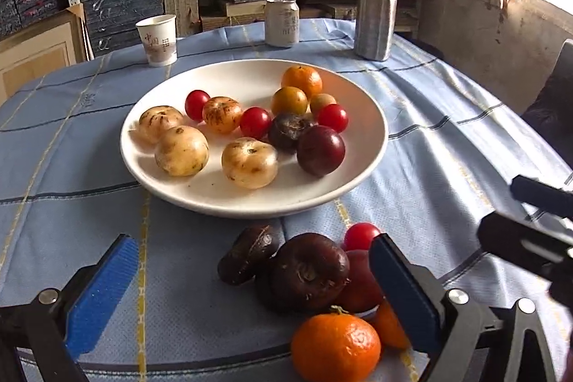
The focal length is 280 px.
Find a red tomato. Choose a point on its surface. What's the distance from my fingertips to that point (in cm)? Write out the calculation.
Where the fingertips would meet: pixel (252, 232), depth ≈ 13.1 cm
Red tomato: pixel (332, 115), depth ≈ 26.4 cm
Forward = object depth − fingertip depth = 26.4 − 13.1 = 13.3 cm
Right of the fingertips ≈ 7.7 cm
Down from the fingertips ≈ -7.6 cm
Total distance = √(forward² + right² + down²) = √(13.3² + 7.7² + (-7.6)²) = 17.1 cm
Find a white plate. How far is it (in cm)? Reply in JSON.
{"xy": [250, 82], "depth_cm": 35.8}
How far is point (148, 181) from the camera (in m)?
0.195
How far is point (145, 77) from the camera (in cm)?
43.5
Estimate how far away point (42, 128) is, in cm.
34.0
